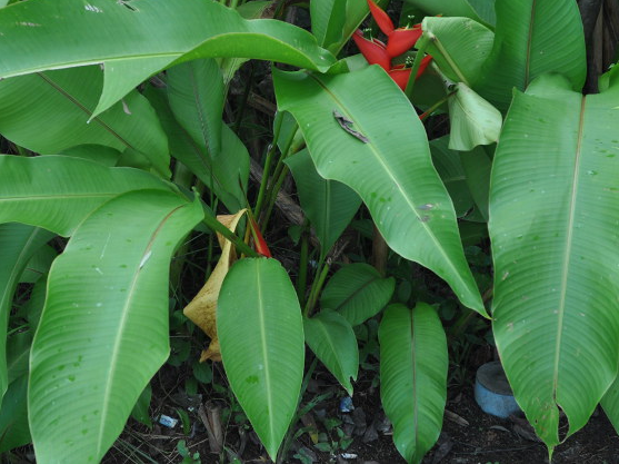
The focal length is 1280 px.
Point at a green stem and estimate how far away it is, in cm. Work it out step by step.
Position in the image: (268, 165)
Edge pixels: (261, 229), (281, 110)
Size in the image = √((281 − 261)² + (229 − 110)²) = 121 px
Real size ≈ 21.6 cm
Distance = focal length × real size / size in the image = 1280 × 21.6 / 121 = 228.5 cm
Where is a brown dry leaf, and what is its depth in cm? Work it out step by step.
Position in the image: (212, 289)
Edge pixels: (200, 362), (230, 215)
Size in the image = √((230 − 200)² + (362 − 215)²) = 150 px
Real size ≈ 25.6 cm
Distance = focal length × real size / size in the image = 1280 × 25.6 / 150 = 218.5 cm
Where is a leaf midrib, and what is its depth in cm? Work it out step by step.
Position in the image: (567, 247)
Edge pixels: (553, 401), (582, 96)
Size in the image = √((582 − 553)² + (401 − 96)²) = 306 px
Real size ≈ 42.8 cm
Distance = focal length × real size / size in the image = 1280 × 42.8 / 306 = 179.0 cm
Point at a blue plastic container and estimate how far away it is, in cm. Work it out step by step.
Position in the image: (495, 392)
Edge pixels: (482, 365), (507, 417)
Size in the image = √((507 − 482)² + (417 − 365)²) = 58 px
Real size ≈ 10.5 cm
Distance = focal length × real size / size in the image = 1280 × 10.5 / 58 = 231.7 cm
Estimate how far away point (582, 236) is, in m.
1.803
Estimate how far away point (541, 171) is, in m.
1.863
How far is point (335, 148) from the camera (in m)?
1.902
